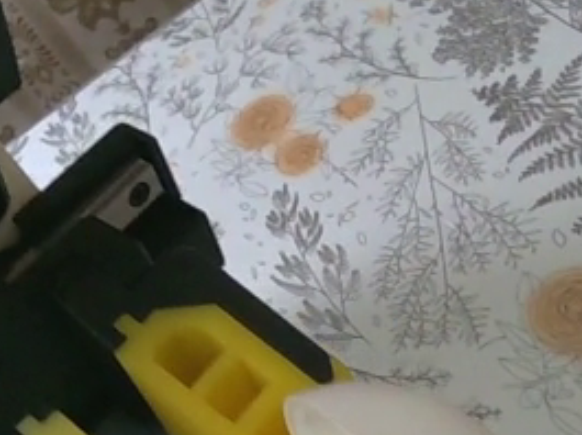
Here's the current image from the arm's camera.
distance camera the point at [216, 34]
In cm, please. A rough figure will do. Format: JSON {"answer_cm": 56}
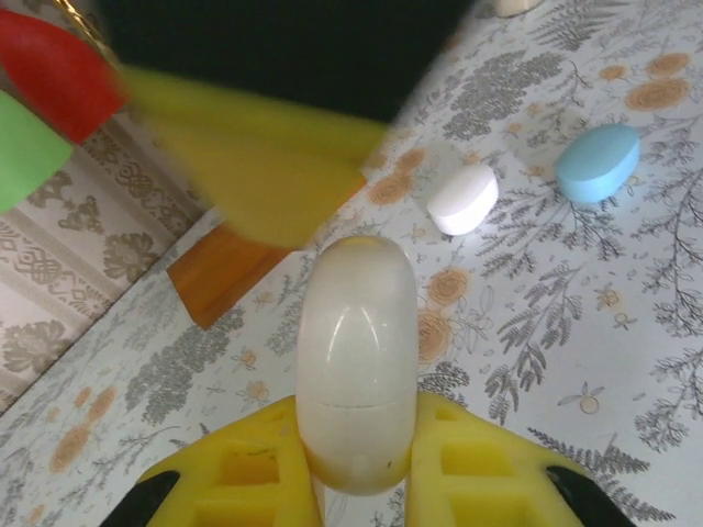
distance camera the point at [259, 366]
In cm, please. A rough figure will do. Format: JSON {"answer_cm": 33}
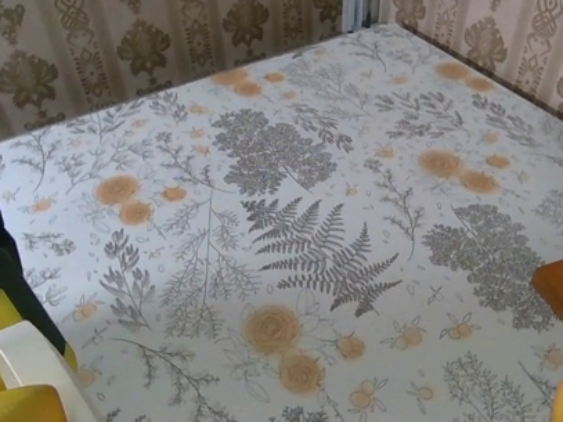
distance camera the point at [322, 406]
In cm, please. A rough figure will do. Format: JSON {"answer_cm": 34}
